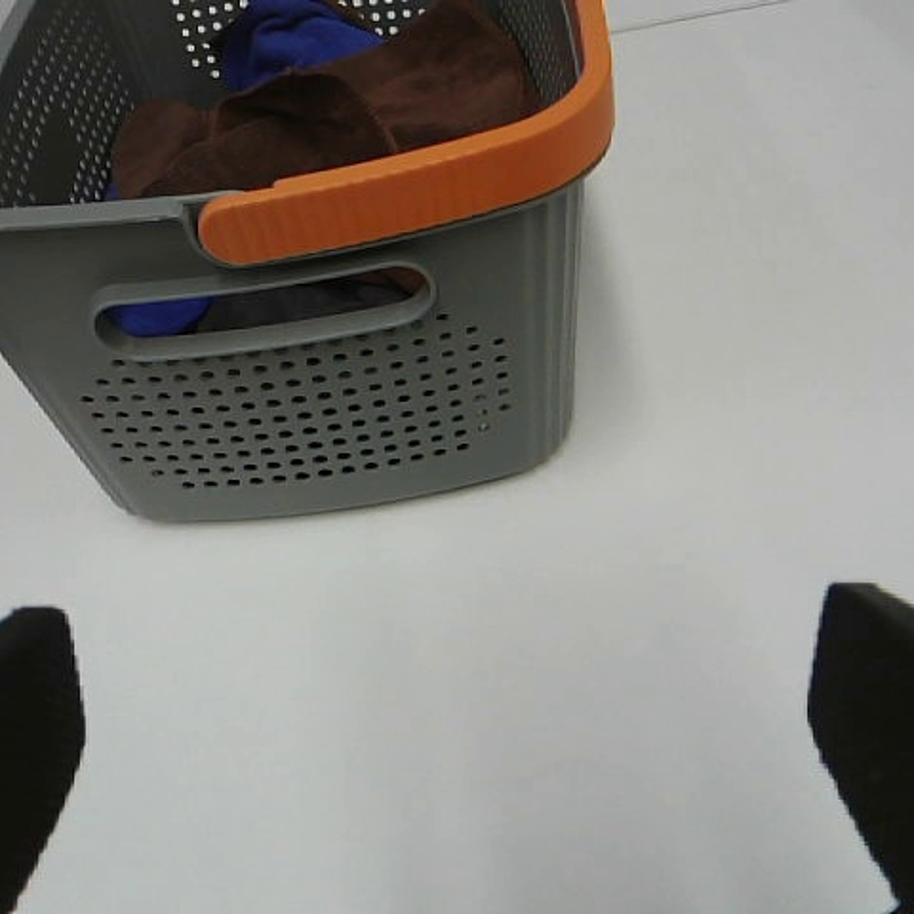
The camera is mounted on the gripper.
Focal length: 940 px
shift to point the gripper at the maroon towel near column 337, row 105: 1.8 in left, 1.9 in up
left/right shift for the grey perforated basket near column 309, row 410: 1.9 in left
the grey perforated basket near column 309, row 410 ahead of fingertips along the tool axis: 9.9 in
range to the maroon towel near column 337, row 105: 19.6 in
